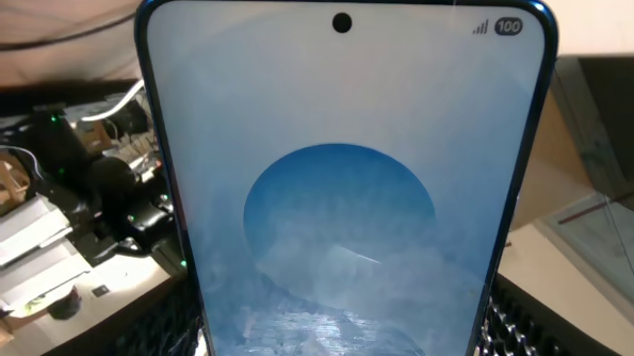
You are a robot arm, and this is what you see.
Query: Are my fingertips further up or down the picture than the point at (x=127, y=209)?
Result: down
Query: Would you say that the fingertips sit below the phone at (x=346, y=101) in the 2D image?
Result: yes
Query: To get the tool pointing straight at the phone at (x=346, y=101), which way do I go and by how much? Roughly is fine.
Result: right by 0.00 metres and up by 0.05 metres
